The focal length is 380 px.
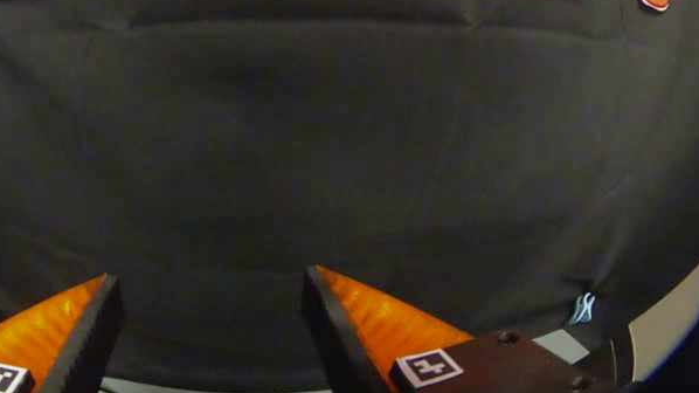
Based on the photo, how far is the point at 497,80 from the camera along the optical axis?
0.351m

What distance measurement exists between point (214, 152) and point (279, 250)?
154mm

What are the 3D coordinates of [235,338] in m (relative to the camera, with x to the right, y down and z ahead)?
(-0.147, 0.247, 0.520)

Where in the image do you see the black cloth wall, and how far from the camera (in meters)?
[210,137], 0.320 meters

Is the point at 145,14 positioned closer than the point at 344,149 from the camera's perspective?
Yes

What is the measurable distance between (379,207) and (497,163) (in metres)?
0.146

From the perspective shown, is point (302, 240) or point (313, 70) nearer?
point (313, 70)

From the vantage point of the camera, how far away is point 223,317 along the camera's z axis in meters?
0.484

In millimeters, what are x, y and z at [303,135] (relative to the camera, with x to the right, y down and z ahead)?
(-41, -63, 339)

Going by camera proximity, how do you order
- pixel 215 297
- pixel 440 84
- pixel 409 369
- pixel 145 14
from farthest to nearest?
pixel 215 297 → pixel 440 84 → pixel 145 14 → pixel 409 369

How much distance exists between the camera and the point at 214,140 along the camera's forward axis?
12.71 inches

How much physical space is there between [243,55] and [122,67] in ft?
0.351

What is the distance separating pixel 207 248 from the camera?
40.1cm

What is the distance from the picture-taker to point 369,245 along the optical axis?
0.442 metres

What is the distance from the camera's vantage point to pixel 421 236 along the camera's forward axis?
45.1 centimetres

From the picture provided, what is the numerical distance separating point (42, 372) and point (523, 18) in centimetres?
43.6

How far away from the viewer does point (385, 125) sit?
0.351 m

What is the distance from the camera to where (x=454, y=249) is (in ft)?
1.577
